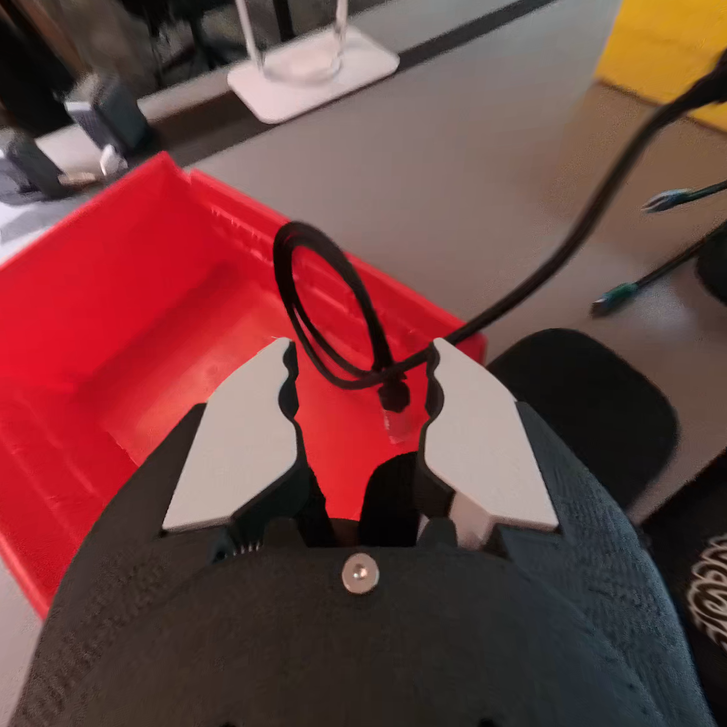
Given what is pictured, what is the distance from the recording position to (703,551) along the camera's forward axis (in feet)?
0.74

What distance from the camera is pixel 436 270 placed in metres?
0.30

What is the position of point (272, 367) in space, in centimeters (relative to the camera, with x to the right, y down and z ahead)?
(-3.2, 0.1, 10.6)

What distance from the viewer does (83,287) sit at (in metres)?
0.24

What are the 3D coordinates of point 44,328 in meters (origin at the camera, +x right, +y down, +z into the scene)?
(-0.242, -0.026, 0.231)

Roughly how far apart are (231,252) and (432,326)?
217mm

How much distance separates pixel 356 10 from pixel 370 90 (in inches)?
99.83

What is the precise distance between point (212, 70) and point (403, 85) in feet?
6.32

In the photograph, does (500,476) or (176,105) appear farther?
(176,105)

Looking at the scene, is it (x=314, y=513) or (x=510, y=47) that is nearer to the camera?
(x=314, y=513)

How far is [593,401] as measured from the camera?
226 mm

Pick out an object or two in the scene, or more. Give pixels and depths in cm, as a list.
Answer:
- red bin [117, 314]: 26.8 cm

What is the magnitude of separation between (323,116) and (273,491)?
506mm

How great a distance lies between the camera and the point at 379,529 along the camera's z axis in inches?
7.70

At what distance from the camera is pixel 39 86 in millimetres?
1342

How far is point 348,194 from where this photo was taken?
1.161ft

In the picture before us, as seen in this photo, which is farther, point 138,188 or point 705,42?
point 705,42

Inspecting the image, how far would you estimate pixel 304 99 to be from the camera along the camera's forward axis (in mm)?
427
